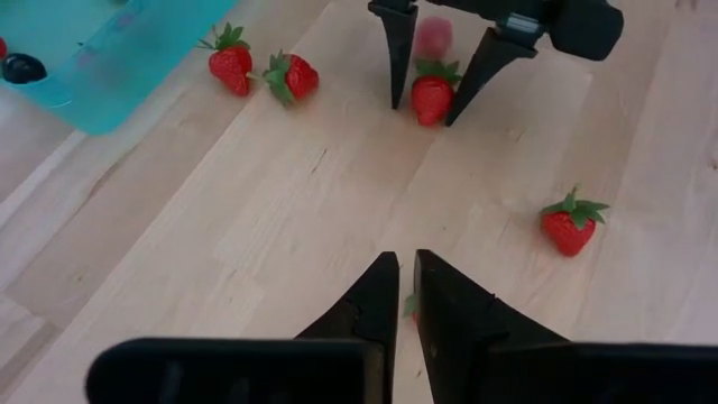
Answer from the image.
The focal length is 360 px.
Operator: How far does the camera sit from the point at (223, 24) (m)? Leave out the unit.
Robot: 0.309
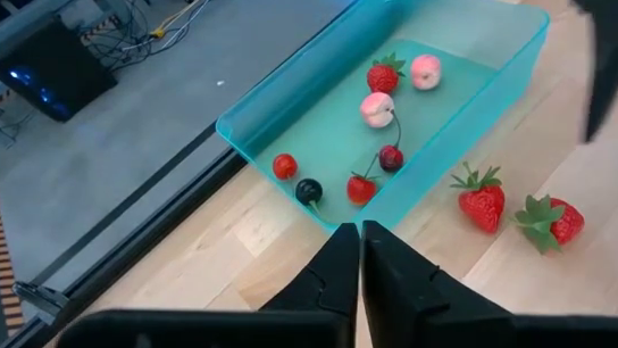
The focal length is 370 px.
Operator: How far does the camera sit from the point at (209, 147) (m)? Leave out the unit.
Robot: 1.780
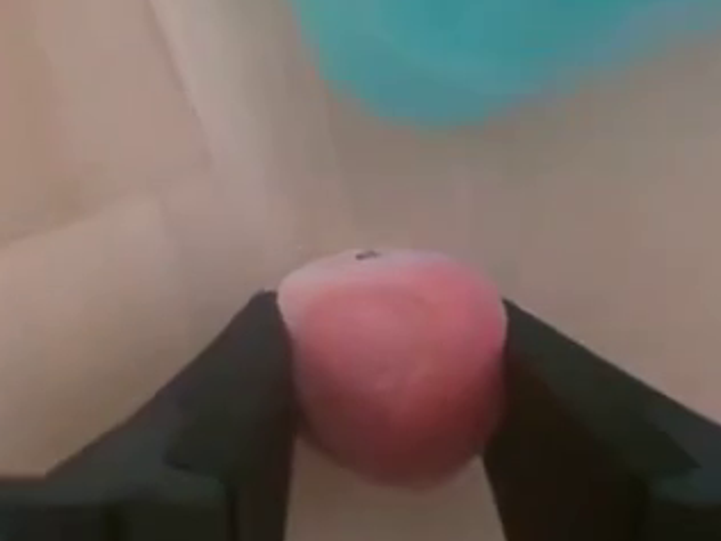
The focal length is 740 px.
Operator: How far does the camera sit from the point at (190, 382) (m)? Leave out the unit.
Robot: 0.076
